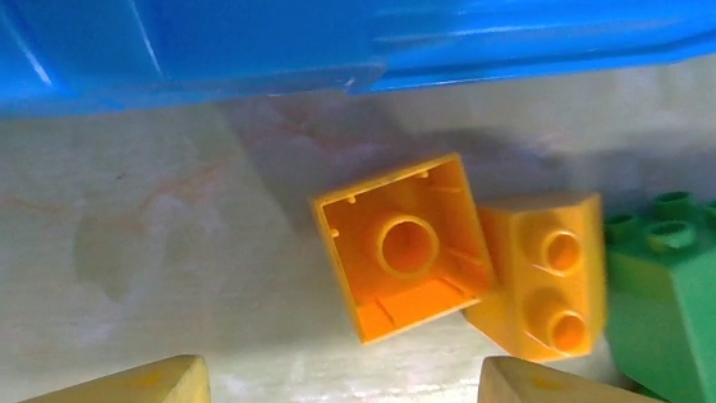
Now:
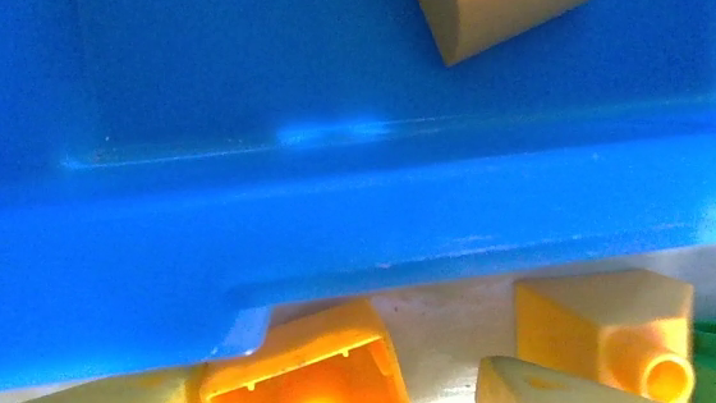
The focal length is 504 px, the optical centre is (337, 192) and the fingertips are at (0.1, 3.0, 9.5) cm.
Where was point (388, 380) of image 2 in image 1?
[459, 196]
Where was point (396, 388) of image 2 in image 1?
[466, 201]
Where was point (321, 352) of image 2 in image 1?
[406, 171]
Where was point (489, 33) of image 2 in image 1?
out of view
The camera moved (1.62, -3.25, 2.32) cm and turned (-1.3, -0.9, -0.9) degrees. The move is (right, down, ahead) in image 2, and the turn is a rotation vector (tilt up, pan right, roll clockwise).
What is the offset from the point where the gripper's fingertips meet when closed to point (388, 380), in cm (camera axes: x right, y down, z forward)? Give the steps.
Same point in image 1: (459, 196)
Lens distortion: small
Without the rotation = (459, 196) rotated by (1.3, 0.9, 0.9) degrees = (467, 187)
Disparity in y = 187 − 380 = -193 px
Pixels from centre = 187 − 192 = -5 px
Depth = (focal length × move down − pixels from centre × move ahead) / disparity = (504 × (-3.25) − (-5) × 2.32) / (-193) = (-1638 − (-11.6)) / (-193) = -1626.4 / (-193) = 8.4 cm
Right of the camera = (x − centre x) × depth / focal length = (388 − 337) × 8.4 / 504 = 0.9 cm
Down from the camera = (y − centre y) × depth / focal length = (380 − 192) × 8.4 / 504 = 3.1 cm
Offset = (right, down, depth) − fingertips = (0.9, 3.1, 8.4) − (0.1, 3.0, 9.5) = (0.8, 0.1, -1.1) cm
Between the fingers? yes
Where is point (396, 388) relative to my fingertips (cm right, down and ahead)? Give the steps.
Same point in image 1: (466, 201)
Lens distortion: small
Without the rotation = (466, 201) rotated by (1.3, 0.9, 0.9) degrees = (474, 192)
Disparity in y = 192 − 388 = -196 px
Pixels from centre = 192 − 192 = 0 px
Depth = (focal length × move down − pixels from centre × move ahead) / disparity = (504 × (-3.25) − 0 × 2.32) / (-196) = (-1638 − 0) / (-196) = -1638 / (-196) = 8.4 cm
Right of the camera = (x − centre x) × depth / focal length = (396 − 337) × 8.4 / 504 = 1.0 cm
Down from the camera = (y − centre y) × depth / focal length = (388 − 192) × 8.4 / 504 = 3.3 cm
Offset = (right, down, depth) − fingertips = (1.0, 3.3, 8.4) − (0.1, 3.0, 9.5) = (0.9, 0.3, -1.1) cm
Between the fingers? yes
